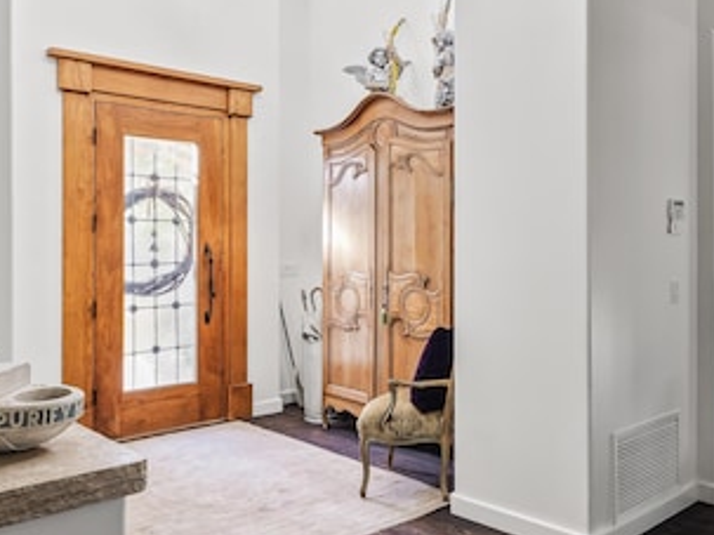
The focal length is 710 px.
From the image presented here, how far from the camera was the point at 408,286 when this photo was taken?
15.2 ft

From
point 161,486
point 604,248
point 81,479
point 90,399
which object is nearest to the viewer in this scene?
point 81,479

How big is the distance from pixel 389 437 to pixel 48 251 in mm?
2667

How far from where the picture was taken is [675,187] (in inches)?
136

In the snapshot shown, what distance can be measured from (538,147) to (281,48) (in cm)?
347

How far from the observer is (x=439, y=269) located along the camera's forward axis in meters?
4.39

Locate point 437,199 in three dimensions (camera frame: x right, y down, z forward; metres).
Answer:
(0.51, -0.43, 4.39)

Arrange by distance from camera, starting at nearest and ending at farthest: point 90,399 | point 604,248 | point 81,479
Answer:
1. point 81,479
2. point 604,248
3. point 90,399

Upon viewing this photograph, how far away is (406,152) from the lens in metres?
4.59

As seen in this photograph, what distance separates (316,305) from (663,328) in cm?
315

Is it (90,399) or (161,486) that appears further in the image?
(90,399)

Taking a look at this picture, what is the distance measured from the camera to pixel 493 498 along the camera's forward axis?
3395 millimetres

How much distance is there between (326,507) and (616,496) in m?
1.47

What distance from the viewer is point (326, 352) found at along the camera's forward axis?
17.8ft

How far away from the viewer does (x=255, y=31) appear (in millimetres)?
5815

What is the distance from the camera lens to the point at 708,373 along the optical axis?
140 inches

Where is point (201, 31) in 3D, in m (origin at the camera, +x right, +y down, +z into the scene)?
(-1.16, -1.81, 5.55)

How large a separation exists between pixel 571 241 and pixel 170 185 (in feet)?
11.1

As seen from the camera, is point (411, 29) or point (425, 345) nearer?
point (425, 345)

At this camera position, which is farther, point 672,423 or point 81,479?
point 672,423

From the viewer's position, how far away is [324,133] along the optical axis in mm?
5368

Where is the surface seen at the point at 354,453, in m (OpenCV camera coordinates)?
(0.01, 1.22, 4.73)

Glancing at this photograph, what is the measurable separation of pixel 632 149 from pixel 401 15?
2705 millimetres
